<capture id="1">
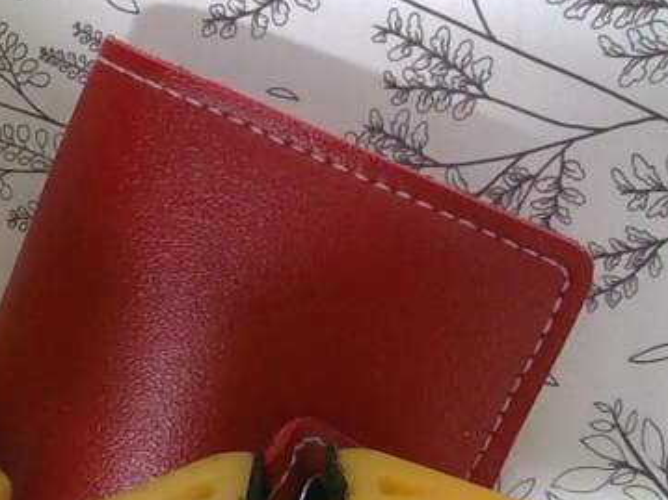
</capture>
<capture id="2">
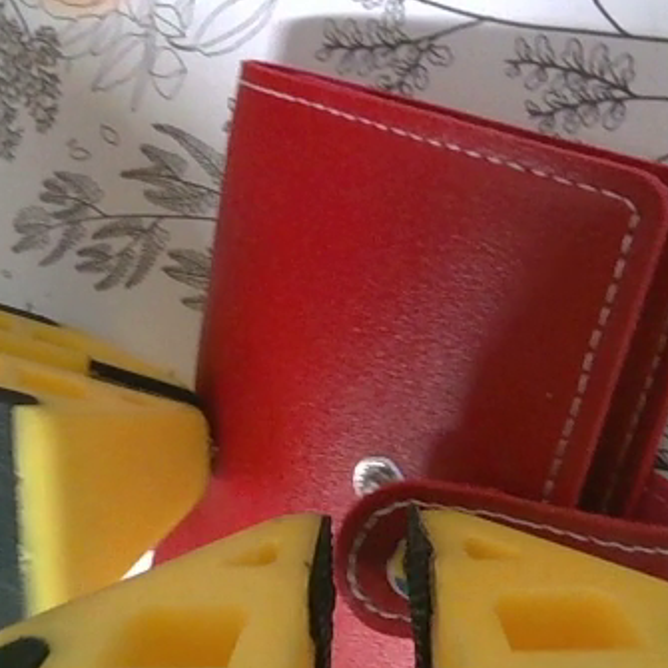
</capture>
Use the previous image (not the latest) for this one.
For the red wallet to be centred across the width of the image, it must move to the right.
